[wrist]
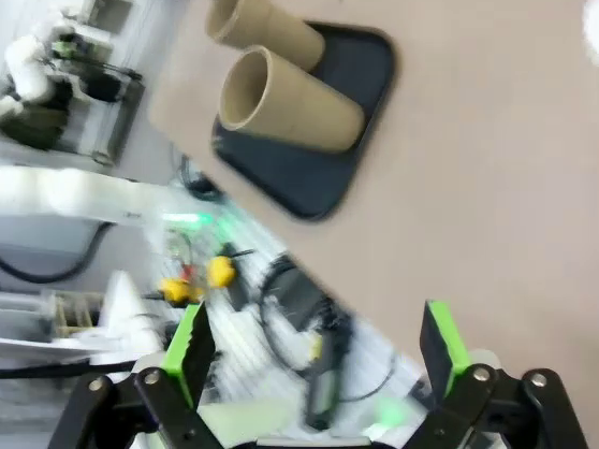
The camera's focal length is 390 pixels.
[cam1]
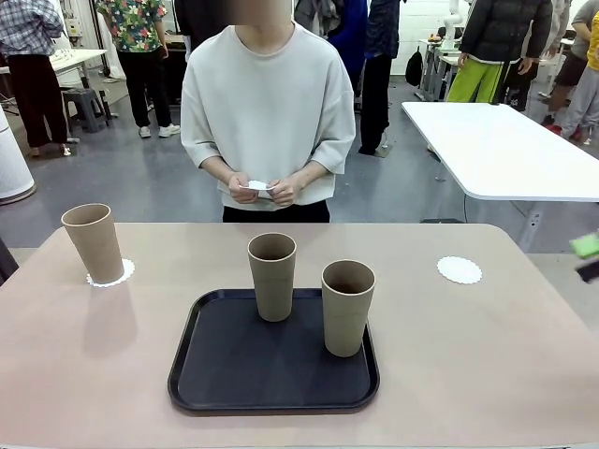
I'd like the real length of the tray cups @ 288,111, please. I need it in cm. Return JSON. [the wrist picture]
{"answer_cm": 16.7}

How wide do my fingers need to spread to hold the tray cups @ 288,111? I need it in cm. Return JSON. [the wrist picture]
{"answer_cm": 7.8}

